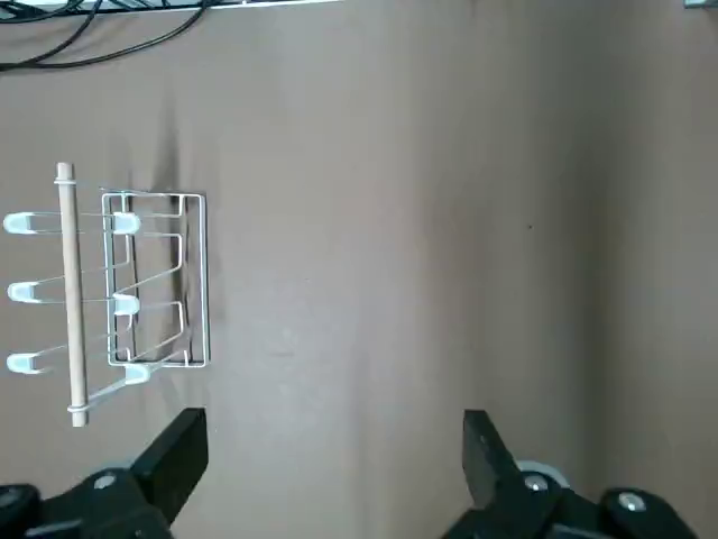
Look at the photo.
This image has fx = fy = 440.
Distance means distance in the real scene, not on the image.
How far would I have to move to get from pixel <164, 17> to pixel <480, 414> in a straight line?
62.7 cm
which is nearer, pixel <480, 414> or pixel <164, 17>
pixel <480, 414>
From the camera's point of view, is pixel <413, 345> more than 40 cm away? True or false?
true
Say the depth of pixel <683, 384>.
57.4 cm
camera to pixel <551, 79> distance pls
54.3 cm
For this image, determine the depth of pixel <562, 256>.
56.2 cm
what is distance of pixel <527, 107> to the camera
54.7 cm
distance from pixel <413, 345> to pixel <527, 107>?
33.7 cm
